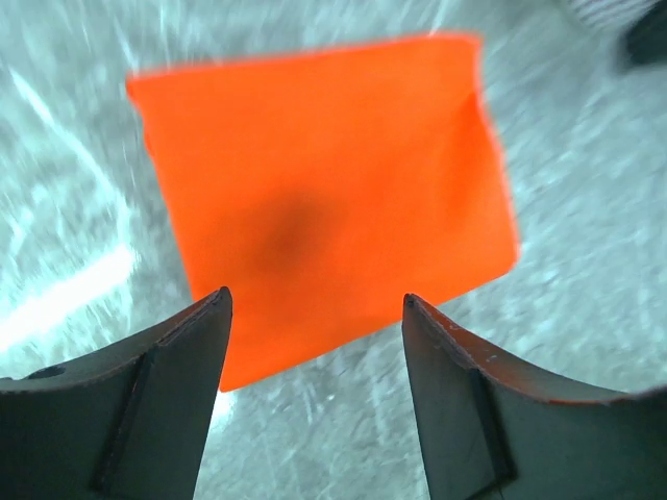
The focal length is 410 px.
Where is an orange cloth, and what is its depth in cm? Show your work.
Pixel: (331, 179)
Edge pixels: (300, 55), (385, 325)
Apparent span = sqrt((385 - 300)^2 + (325 - 55)^2) = 283 px
True span ≈ 19.5 cm
Distance from the camera = focal length * true span / apparent span = 410 * 19.5 / 283 = 28.3 cm
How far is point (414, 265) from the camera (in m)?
0.288
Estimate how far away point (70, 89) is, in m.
0.242
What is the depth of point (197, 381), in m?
0.114
